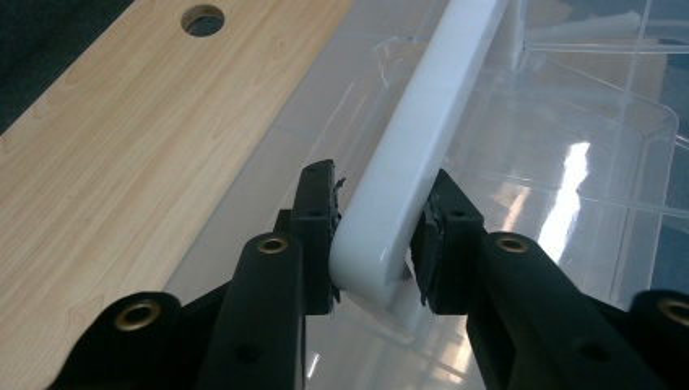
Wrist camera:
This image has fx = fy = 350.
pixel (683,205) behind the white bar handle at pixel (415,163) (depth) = 270 mm
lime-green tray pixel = lime-green tray not found
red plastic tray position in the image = no red plastic tray in view
